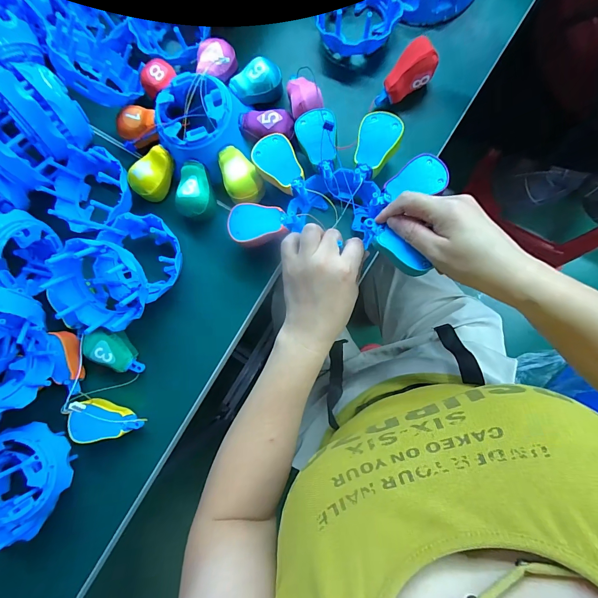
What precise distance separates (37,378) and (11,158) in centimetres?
26.2

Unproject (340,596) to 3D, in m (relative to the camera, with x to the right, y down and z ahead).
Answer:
(0.023, 0.165, 0.180)

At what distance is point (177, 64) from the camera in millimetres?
457

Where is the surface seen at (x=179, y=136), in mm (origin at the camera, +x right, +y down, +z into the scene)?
(-142, -193, 386)

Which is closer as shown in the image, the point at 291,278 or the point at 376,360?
the point at 291,278

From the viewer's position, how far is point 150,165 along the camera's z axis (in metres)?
0.41

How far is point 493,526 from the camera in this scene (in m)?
0.18

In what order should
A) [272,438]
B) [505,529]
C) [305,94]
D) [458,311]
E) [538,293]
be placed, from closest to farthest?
[505,529] < [538,293] < [272,438] < [305,94] < [458,311]

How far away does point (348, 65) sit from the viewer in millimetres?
439

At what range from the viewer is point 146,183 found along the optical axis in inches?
16.06

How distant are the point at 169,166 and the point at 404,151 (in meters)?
0.30

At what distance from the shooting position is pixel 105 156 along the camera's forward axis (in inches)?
16.30

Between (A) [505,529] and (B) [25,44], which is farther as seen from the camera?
(B) [25,44]

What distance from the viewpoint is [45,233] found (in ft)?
1.34

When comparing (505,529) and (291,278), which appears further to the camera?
(291,278)

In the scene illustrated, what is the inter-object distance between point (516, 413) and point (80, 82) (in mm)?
565

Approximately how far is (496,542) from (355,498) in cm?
8.3

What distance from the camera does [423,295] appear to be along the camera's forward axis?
56.8 cm

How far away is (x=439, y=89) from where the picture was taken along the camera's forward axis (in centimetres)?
41.2

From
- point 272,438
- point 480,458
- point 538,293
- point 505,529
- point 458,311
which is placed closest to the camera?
point 505,529

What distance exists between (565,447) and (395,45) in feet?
1.59

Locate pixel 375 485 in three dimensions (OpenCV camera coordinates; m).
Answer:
(0.052, 0.128, 0.224)

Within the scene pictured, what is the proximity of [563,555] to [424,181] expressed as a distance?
0.31 meters
